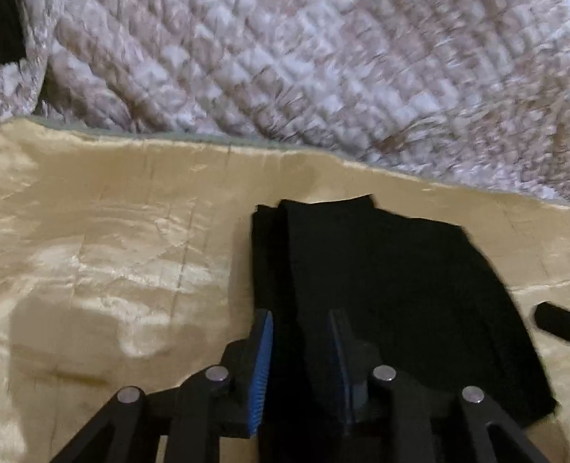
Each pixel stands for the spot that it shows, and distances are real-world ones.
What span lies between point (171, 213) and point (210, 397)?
0.188 m

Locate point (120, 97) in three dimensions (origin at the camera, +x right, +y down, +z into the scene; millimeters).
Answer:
(-192, -155, 278)

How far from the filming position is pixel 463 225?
0.286 meters

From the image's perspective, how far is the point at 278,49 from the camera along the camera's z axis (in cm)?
28.3

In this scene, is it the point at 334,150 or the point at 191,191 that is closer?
the point at 191,191

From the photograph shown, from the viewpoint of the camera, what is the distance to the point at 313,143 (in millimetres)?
345

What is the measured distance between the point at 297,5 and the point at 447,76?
204 millimetres

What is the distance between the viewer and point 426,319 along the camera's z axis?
0.167 metres

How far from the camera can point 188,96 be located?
0.295 metres

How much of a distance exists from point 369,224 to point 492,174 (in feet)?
1.248

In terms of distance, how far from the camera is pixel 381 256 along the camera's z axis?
193 millimetres

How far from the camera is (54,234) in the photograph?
0.586 feet

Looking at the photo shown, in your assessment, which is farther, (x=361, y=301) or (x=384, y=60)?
(x=384, y=60)

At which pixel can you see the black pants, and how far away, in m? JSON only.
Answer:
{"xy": [379, 293], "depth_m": 0.173}

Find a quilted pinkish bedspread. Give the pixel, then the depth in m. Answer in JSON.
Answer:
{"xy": [302, 29], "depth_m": 0.277}

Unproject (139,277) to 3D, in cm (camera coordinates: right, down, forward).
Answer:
(-10.1, 3.1, 18.5)

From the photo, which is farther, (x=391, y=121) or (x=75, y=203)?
(x=391, y=121)

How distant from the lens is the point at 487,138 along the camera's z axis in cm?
37.5

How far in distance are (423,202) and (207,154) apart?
0.239 m
